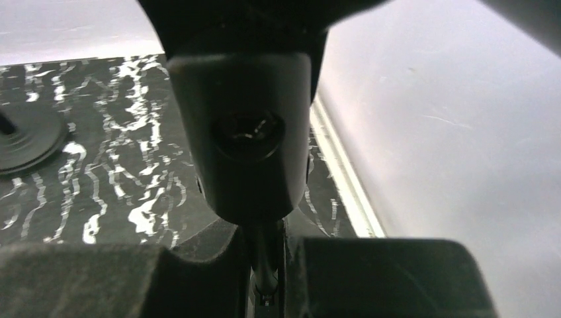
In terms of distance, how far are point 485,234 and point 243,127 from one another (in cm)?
25.2

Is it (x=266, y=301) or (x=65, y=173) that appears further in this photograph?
(x=65, y=173)

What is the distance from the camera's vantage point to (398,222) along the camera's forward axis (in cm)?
33.8

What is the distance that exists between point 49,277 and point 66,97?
18.86 inches

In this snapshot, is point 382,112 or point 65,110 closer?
point 382,112

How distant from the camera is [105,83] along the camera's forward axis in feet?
1.399

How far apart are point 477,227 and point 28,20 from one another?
1.997 feet

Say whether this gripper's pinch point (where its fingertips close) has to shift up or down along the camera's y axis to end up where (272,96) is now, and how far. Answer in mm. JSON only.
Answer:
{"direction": "up", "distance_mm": 30}

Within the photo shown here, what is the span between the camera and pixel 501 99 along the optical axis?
19.8cm

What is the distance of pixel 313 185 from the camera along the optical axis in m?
0.371

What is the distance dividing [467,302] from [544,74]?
8.36 inches

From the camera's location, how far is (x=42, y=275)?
0.031 metres

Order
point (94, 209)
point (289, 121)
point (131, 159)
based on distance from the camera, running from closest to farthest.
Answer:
point (289, 121) → point (94, 209) → point (131, 159)

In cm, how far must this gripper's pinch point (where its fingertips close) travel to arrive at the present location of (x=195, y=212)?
21.0

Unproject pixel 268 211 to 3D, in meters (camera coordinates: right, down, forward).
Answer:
(-0.003, 0.013, 0.076)

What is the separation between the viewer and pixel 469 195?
0.239m

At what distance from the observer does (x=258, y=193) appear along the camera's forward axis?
2.78 inches

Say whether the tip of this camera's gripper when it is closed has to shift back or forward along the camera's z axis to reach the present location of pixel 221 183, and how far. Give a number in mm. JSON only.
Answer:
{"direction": "back", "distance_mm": 81}

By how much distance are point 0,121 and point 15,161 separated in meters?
0.048

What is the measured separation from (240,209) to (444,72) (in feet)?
0.781

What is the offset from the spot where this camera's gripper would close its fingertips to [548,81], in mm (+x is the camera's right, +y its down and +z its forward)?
(169, -66, 23)

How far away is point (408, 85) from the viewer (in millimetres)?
283

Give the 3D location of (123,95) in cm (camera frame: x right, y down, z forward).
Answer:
(-23.2, -9.8, 41.9)

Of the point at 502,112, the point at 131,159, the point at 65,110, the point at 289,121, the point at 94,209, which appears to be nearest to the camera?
the point at 289,121

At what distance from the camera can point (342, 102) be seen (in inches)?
16.39

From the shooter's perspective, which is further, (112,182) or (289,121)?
(112,182)

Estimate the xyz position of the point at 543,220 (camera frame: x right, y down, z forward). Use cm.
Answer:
(17.5, 3.9, 18.9)
